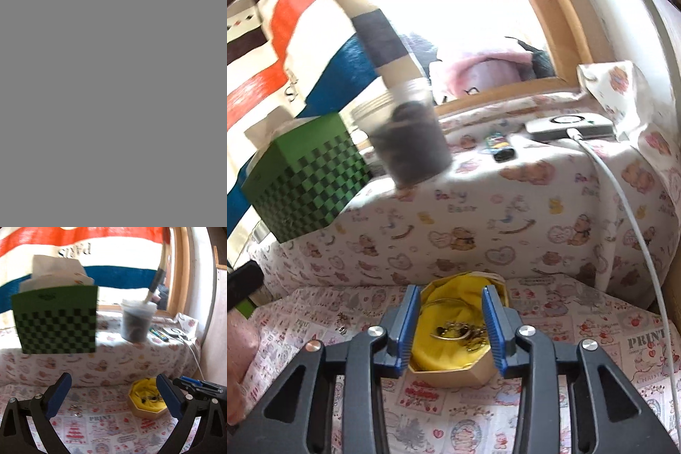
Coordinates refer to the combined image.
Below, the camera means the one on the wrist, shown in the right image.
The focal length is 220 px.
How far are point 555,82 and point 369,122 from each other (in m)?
0.267

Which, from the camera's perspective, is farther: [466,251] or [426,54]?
[426,54]

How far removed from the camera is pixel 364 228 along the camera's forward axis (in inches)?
10.09

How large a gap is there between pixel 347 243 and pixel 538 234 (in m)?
0.254

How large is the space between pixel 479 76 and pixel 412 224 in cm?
26.8

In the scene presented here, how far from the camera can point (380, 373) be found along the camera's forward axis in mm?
61

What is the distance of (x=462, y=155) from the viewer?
0.796ft

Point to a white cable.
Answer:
[634, 223]

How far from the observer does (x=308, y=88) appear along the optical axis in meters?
0.213

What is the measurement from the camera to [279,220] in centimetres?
25.0

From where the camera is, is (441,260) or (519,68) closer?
(441,260)

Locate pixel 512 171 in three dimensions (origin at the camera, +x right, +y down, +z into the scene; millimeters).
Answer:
(51, -49, 177)

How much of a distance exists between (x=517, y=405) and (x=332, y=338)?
28.0cm

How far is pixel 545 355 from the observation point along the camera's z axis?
0.198 feet

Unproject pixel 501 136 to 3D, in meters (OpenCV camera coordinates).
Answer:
(0.055, -0.106, 0.231)

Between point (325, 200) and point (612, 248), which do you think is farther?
point (325, 200)

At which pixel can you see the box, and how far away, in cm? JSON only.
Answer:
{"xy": [453, 379], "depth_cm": 14.8}

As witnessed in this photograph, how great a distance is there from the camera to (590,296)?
200 millimetres

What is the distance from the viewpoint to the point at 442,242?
0.247 m
